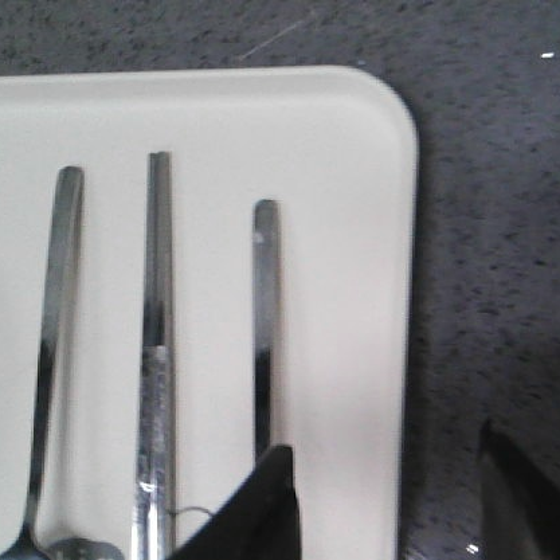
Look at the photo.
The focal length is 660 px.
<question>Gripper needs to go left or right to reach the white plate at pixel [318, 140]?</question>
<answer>left</answer>
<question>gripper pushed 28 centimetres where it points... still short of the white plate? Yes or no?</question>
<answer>no</answer>
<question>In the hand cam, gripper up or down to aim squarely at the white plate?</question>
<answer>up</answer>
